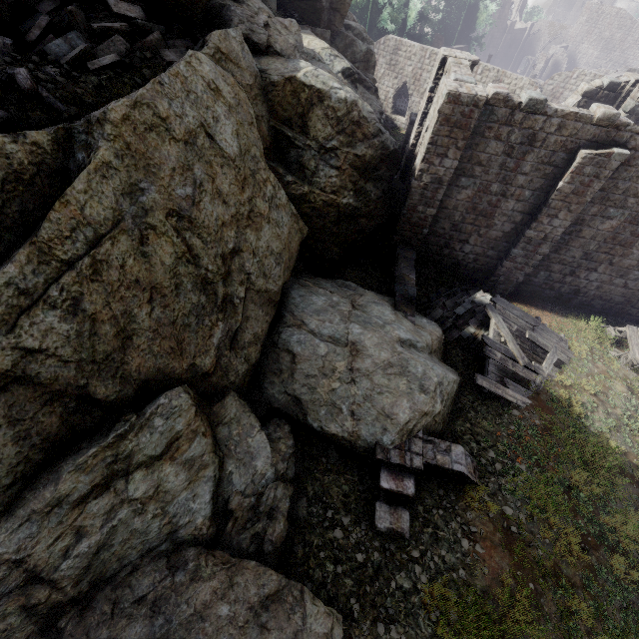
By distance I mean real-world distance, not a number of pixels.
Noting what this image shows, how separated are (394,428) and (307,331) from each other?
3.86 meters

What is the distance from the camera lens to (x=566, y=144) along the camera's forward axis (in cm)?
1094

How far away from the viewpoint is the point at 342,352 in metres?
9.73

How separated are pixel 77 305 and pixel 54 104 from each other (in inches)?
183

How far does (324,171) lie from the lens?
455 inches

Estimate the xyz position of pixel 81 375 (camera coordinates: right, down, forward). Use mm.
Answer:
(-4056, 961, 5441)

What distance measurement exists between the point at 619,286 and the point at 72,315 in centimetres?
2001

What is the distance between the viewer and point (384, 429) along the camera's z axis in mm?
8656

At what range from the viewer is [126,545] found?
5488 mm

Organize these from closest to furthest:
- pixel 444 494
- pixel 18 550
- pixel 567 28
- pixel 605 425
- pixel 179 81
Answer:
pixel 18 550 < pixel 179 81 < pixel 444 494 < pixel 605 425 < pixel 567 28

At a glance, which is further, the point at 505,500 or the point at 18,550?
the point at 505,500

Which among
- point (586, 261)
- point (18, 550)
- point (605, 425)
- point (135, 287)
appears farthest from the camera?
point (586, 261)

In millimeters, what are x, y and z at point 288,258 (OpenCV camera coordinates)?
(-1041, -2031, 10570)

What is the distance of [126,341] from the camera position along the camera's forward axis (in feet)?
19.9

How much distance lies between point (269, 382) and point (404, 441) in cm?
422

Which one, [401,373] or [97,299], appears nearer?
[97,299]

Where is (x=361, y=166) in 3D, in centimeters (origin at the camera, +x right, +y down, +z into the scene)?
(162, -584, 1218)

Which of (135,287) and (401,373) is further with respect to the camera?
(401,373)

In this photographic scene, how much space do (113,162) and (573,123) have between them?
13.4m

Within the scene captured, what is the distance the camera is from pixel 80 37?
25.2ft

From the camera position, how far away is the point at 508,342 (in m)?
11.9

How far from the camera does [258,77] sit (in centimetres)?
1023

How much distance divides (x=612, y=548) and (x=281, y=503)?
29.2 feet
